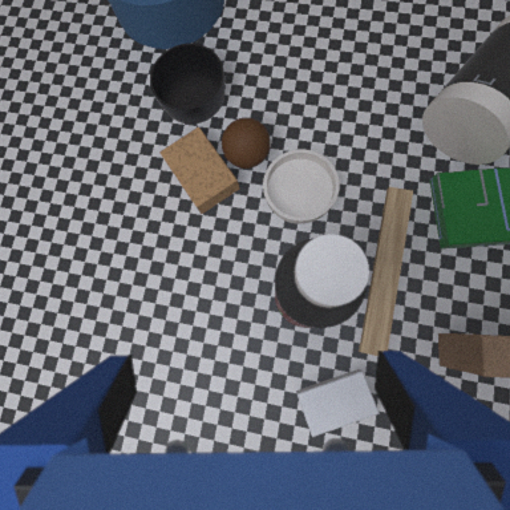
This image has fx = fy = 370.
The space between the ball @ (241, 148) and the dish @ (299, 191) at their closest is 0.6 centimetres.
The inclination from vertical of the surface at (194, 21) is 0°.
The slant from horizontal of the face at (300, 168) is 0°.
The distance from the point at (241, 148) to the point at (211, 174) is 3.3 centimetres.
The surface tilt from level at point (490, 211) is 0°.
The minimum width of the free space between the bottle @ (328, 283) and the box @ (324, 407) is 4.0 centimetres.
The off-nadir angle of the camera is 12°.
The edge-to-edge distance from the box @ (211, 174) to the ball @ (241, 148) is 0.3 centimetres.
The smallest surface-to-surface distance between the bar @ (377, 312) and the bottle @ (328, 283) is 2.3 centimetres.
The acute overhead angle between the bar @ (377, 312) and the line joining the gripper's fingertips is 76°.
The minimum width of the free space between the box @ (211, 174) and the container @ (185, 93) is 1.2 centimetres.
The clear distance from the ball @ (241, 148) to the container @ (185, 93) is 2.6 centimetres.
